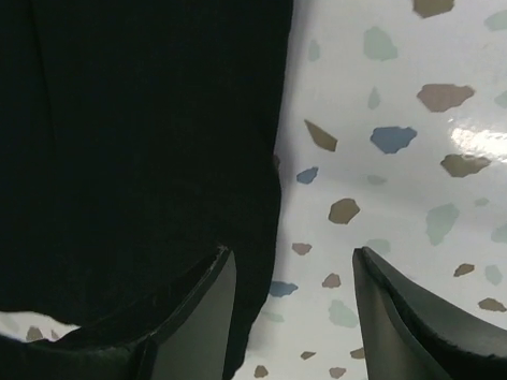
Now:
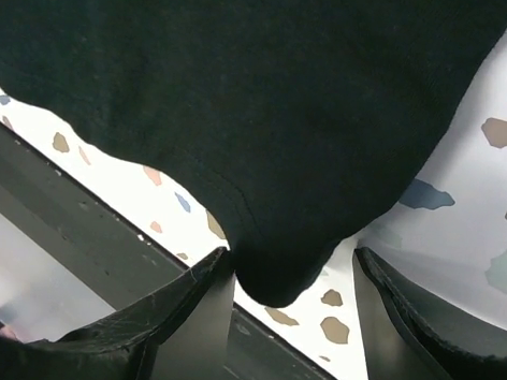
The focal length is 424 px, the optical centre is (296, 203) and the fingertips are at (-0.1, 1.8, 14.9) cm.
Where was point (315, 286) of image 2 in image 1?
[245, 367]
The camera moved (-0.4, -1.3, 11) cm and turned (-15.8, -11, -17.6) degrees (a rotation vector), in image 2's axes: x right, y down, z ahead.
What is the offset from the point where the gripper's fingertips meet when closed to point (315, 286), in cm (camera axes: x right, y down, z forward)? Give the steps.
In image 1: (245, 367)
Lens distortion: small
Without the rotation = (245, 367) rotated by (15.8, 11, 17.6) degrees = (300, 234)
Disparity in y = 234 − 286 = -52 px
Pixels from centre = 234 − 203 = 31 px
Depth = (focal length × move down − pixels from centre × move ahead) ÷ disparity = (424 × (-1.3) − 31 × 11) ÷ (-52) = (-551.2 − 341) ÷ (-52) = -892.2 ÷ (-52) = 17.2 cm
Right of the camera = (x − centre x) × depth ÷ focal length = (315 − 296) × 17.2 ÷ 424 = 0.8 cm
Down from the camera = (y − centre y) × depth ÷ focal length = (286 − 203) × 17.2 ÷ 424 = 3.4 cm
From the fingertips = (right, down, depth) − fingertips = (0.8, 3.4, 17.2) − (-0.1, 1.8, 14.9) = (0.9, 1.6, 2.3) cm
Between the fingers? no
